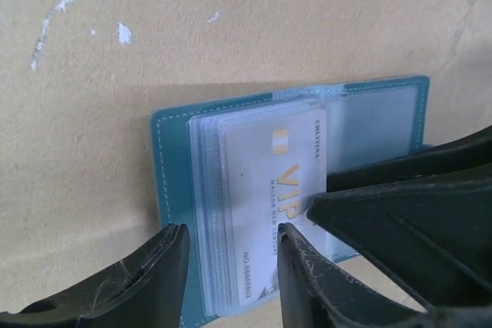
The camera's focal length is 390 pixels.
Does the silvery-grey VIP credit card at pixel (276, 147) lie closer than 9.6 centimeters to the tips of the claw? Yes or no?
yes
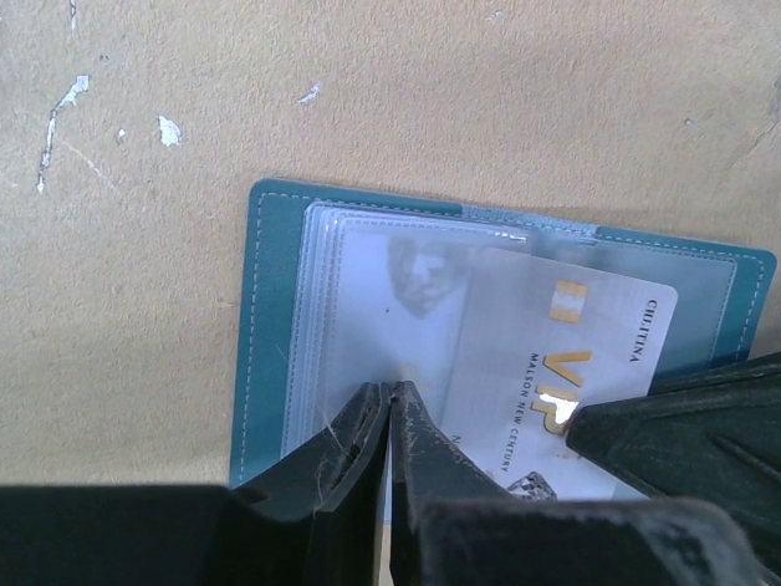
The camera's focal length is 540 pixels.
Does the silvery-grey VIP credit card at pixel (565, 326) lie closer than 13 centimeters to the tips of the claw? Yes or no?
yes
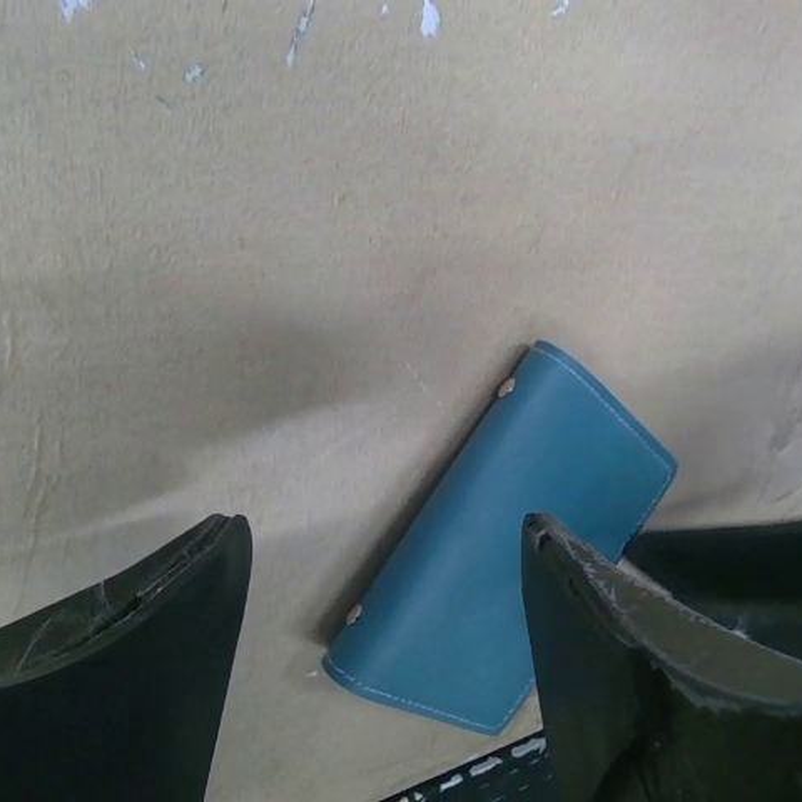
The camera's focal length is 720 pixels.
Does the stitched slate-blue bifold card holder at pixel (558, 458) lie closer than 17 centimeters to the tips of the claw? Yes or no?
yes
